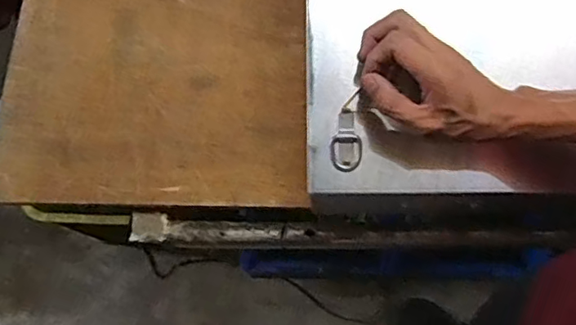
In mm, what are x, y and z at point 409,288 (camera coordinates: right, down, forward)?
(291, 300, 1330)

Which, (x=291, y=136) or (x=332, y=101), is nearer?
(x=332, y=101)

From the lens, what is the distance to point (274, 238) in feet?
2.21

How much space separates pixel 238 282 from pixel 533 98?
107.0 cm

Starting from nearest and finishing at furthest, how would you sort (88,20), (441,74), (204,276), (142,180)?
(441,74) < (142,180) < (88,20) < (204,276)

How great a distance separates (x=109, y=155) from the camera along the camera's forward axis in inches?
26.94

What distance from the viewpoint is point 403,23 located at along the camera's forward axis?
467mm

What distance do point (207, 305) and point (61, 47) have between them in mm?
840

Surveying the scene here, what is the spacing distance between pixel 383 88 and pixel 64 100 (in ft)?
1.38

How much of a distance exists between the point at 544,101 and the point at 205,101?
39.7 cm

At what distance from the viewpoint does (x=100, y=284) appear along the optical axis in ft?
4.75

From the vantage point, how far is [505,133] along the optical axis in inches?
18.48

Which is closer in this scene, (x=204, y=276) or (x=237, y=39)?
(x=237, y=39)

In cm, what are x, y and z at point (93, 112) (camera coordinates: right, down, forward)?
(-23.2, -6.1, 70.2)

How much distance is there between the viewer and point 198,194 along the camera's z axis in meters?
0.66

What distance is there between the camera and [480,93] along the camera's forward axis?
0.46 metres

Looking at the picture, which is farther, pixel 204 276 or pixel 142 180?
pixel 204 276

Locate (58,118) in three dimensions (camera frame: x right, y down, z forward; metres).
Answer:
(-0.273, -0.054, 0.702)

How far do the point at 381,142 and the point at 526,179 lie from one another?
14.8cm

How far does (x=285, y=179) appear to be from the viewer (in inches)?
26.08

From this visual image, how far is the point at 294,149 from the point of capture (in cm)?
67.1

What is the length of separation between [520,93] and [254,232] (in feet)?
1.13

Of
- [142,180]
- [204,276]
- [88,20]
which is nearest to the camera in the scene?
[142,180]
